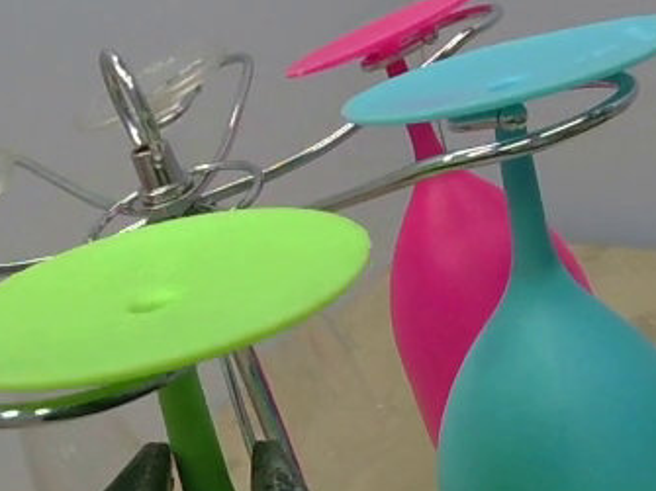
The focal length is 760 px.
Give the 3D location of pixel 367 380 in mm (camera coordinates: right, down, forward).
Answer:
(34, 121, 678)

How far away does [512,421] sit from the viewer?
191mm

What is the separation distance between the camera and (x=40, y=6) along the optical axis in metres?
0.564

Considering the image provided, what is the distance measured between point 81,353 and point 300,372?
619mm

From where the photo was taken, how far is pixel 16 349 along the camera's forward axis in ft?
0.363

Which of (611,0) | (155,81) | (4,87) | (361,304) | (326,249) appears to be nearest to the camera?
(326,249)

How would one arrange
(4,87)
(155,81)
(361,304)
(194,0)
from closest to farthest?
(155,81) → (4,87) → (194,0) → (361,304)

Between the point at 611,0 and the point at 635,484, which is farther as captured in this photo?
the point at 611,0

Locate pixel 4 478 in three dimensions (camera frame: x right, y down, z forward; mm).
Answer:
(-253, 181, 558)

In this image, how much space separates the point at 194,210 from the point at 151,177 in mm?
16

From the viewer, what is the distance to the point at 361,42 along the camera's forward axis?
0.899 feet

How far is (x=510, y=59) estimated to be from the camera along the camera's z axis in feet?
0.638

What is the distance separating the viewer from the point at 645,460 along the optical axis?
7.33 inches

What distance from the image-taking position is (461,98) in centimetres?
16.6

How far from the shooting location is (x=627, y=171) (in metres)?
0.776

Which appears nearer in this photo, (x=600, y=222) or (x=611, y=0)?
(x=611, y=0)

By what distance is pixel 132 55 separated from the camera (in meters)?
0.621

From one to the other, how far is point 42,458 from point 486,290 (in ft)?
1.453

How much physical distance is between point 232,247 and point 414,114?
0.164ft

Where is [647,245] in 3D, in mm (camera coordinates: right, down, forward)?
(317, 2, 796)

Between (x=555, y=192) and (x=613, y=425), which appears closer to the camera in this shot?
(x=613, y=425)

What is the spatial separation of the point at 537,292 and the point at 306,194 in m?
0.580
